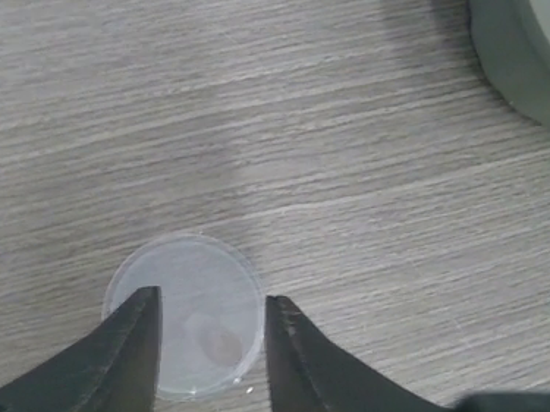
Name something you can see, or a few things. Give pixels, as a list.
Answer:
- small clear round beaker [185,273]

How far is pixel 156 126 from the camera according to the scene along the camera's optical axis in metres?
0.225

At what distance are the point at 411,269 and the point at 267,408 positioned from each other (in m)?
0.082

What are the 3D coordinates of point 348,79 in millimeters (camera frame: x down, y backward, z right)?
(-52, -247, 30)

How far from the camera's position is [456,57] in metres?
0.260

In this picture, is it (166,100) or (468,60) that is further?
(468,60)

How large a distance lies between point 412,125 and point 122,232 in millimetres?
129

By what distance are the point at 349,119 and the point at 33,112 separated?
127 millimetres

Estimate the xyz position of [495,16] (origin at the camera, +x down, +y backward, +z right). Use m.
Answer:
(-0.072, -0.231, 0.083)

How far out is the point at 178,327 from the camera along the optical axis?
216 millimetres

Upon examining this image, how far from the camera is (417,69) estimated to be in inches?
10.05

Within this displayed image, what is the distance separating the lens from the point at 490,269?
9.91 inches

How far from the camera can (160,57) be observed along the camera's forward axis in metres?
0.229

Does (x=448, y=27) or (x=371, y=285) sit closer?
(x=371, y=285)

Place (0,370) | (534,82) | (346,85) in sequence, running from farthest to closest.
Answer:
(346,85) > (534,82) > (0,370)

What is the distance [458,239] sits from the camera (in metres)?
0.250

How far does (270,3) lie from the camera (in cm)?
24.3
